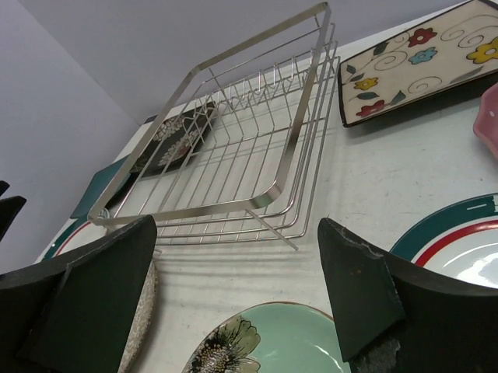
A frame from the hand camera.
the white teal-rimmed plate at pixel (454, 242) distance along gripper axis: 4.4 centimetres
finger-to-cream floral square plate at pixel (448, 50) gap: 41.5 centimetres
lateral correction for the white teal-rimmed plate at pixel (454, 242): Right
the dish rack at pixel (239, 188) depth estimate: 47.7 centimetres
